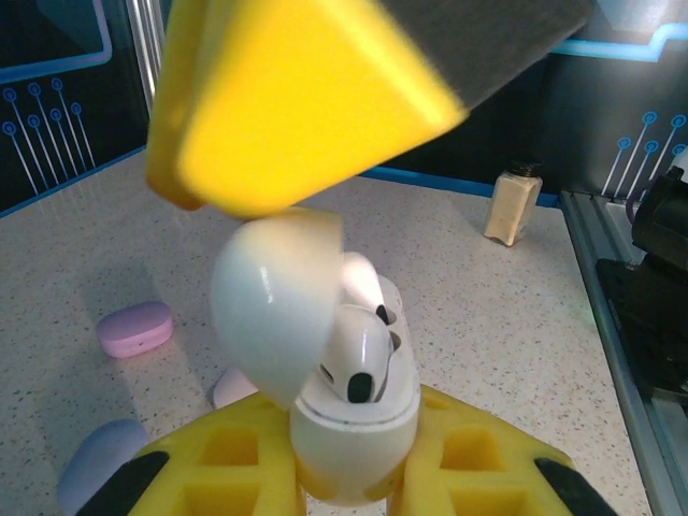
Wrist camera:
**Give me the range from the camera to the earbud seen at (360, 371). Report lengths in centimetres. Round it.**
6 centimetres.

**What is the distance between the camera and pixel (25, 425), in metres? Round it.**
0.29 metres.

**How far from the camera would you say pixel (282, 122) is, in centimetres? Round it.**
6 centimetres.

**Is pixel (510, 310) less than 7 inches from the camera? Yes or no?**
No.

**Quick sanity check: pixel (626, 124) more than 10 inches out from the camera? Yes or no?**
Yes.

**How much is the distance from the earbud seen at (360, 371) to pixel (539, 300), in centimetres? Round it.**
43 centimetres.

